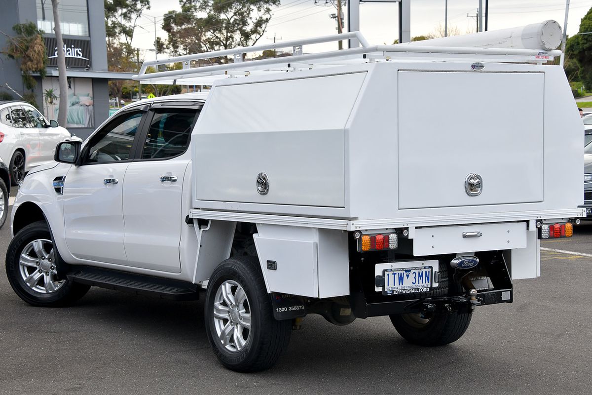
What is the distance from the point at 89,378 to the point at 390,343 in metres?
2.45

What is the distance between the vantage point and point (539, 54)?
217 inches

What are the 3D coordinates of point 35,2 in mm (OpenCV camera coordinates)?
(-12095, -9029, 35469)

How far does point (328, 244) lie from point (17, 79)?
3304 centimetres

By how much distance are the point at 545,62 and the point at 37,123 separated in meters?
15.4

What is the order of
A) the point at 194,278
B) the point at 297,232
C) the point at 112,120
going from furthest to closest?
the point at 112,120, the point at 194,278, the point at 297,232

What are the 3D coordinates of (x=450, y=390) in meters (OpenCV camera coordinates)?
(1.03, 1.29, 5.11)

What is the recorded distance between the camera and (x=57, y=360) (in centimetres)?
582

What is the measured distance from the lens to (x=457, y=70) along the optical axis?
16.7 feet

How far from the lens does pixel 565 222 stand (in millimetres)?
5438

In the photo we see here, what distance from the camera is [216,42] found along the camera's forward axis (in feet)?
200

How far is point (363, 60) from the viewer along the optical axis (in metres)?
5.45

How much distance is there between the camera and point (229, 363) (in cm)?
547

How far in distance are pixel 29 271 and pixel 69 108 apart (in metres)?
31.8

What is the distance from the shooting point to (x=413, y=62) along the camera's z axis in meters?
4.93

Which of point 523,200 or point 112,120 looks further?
point 112,120

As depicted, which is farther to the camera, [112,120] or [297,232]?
[112,120]

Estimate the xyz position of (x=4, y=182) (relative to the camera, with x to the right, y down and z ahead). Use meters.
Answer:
(-5.19, -0.27, 13.62)

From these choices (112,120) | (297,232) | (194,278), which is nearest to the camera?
(297,232)

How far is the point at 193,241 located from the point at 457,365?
7.32 feet

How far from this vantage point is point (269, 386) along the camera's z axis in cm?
521

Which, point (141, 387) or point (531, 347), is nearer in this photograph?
point (141, 387)

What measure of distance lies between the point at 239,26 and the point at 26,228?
54.0 metres
